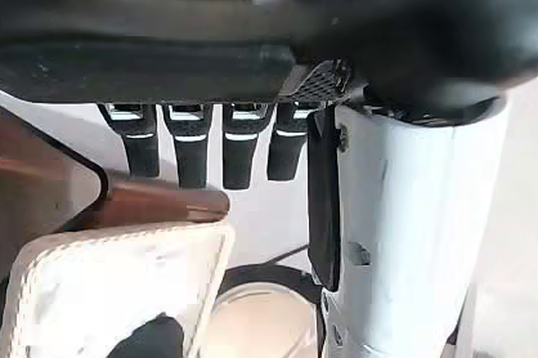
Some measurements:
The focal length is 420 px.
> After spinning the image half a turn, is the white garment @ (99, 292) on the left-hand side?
no
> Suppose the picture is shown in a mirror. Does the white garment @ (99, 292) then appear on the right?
yes
